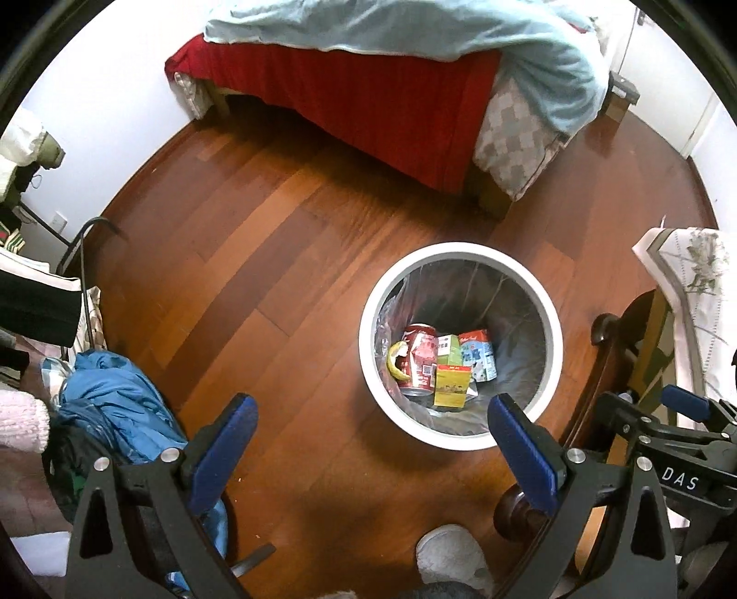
[request] What distance separates the yellow box from the camera in centimeters?
[reply] About 43.7 cm.
[request] Camera-to-blue-white carton range in centimeters?
[reply] About 43.6 cm.
